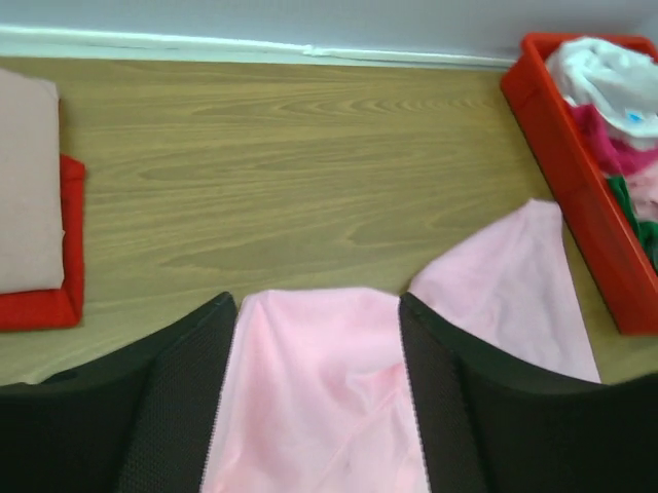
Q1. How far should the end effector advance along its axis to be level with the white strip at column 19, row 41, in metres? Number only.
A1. 0.330

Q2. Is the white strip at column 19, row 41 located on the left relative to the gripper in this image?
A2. yes

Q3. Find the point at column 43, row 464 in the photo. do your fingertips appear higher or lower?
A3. higher

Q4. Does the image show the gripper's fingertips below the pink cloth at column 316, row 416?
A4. no

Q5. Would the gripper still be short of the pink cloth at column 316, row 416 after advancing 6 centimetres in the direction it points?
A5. no

